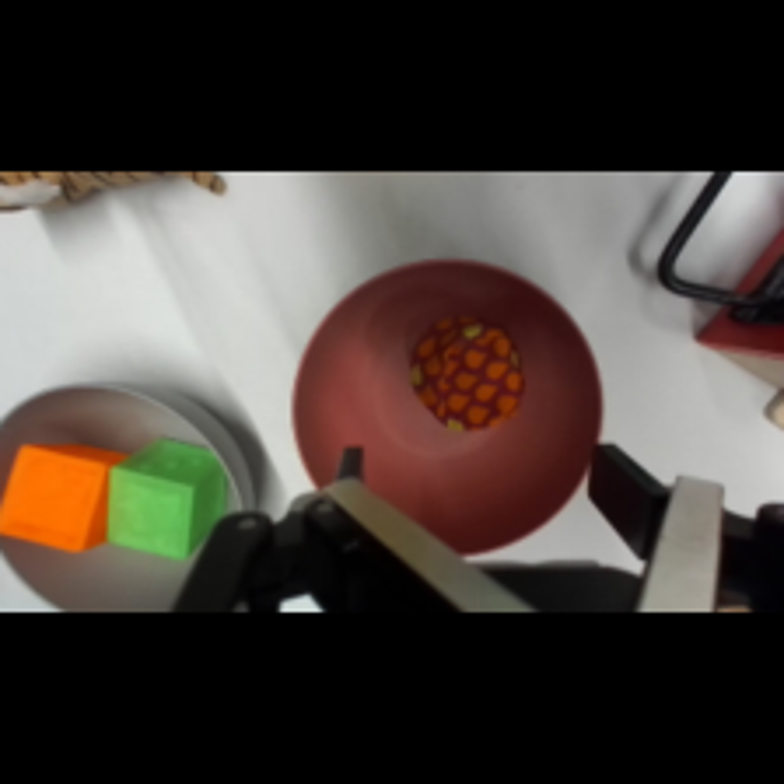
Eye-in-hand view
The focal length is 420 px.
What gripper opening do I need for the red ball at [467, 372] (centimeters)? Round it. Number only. 7
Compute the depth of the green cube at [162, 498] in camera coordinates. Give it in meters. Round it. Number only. 0.27
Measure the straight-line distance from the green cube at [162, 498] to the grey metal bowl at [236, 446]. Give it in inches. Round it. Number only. 2
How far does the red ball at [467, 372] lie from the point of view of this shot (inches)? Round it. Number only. 10
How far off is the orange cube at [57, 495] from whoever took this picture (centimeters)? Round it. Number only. 26
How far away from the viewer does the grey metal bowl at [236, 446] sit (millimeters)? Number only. 293
